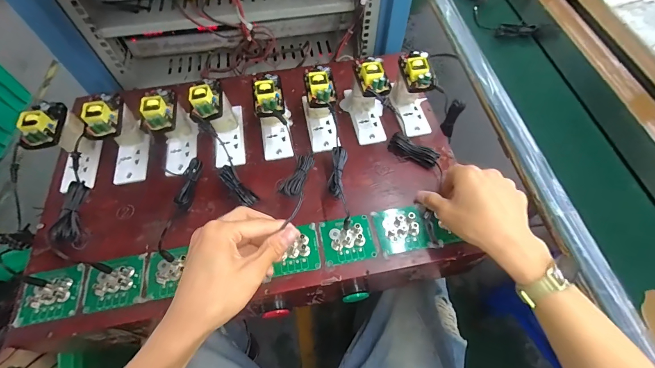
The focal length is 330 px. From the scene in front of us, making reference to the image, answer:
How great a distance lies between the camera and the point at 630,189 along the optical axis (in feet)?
1.624

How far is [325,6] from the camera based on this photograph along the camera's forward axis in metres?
0.585

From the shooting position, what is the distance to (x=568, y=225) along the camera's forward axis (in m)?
0.441

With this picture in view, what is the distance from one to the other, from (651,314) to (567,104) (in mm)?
363

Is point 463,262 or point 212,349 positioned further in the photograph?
point 212,349

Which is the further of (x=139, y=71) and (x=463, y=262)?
(x=139, y=71)

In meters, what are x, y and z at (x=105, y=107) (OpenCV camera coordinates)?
(-0.286, -0.099, 0.425)

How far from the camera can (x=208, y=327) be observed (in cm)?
27.9

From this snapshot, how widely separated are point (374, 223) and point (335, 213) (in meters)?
0.054

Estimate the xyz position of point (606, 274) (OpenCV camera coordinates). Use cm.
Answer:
(35.0, 11.3, 40.6)

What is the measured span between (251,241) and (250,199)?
0.220 ft

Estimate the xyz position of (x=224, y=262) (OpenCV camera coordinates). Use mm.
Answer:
(-94, 71, 299)

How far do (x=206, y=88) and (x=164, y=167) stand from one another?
0.461 ft

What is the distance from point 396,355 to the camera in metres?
0.560

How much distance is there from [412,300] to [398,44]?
0.490 m

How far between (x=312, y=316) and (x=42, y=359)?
2.275ft

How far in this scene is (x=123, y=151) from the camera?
502 mm

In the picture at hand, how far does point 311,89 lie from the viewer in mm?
448

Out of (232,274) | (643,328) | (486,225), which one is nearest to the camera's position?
(232,274)

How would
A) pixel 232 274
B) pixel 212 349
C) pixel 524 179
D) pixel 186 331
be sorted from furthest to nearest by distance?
pixel 212 349
pixel 524 179
pixel 232 274
pixel 186 331

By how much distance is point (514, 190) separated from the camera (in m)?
0.374

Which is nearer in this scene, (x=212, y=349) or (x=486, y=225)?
(x=486, y=225)

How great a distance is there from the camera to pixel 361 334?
64.8cm
